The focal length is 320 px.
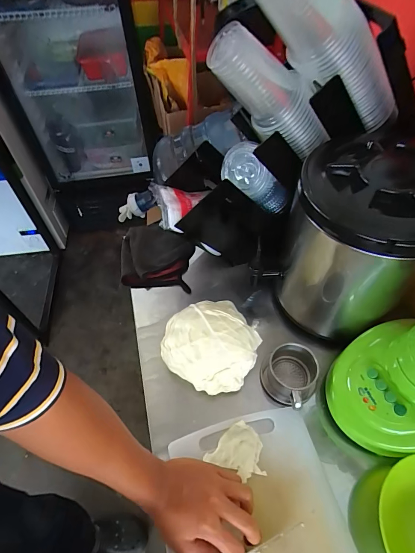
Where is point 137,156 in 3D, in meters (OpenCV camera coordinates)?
(-0.327, -0.563, 1.497)

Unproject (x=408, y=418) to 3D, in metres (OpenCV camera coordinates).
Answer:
(0.268, 0.189, 0.426)

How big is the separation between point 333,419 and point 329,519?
130mm

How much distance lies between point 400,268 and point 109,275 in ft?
4.527

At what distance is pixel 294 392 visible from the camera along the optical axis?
18.97 inches

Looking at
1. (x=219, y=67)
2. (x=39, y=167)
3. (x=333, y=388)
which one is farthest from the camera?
(x=39, y=167)

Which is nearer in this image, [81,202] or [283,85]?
[283,85]

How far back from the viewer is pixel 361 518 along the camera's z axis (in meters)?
0.450

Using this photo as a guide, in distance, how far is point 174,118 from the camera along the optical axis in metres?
1.006

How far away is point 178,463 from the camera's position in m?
0.440

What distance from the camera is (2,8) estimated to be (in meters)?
1.047

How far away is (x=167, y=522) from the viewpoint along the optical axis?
1.264 feet

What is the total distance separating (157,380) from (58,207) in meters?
1.279

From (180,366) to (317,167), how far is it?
365 millimetres

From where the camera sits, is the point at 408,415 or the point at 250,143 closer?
the point at 408,415

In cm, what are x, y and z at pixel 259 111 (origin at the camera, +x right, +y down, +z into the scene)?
(7.6, -24.1, 46.7)

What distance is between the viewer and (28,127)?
130.0 centimetres

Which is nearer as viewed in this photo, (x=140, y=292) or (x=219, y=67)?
(x=219, y=67)

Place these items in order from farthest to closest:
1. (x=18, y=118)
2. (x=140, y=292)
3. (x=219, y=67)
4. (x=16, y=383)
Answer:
(x=18, y=118), (x=140, y=292), (x=219, y=67), (x=16, y=383)

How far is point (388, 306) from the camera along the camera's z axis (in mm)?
493

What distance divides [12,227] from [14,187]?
332 mm

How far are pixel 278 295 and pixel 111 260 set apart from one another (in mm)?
1235

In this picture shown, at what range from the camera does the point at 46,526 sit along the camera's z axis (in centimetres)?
66.8
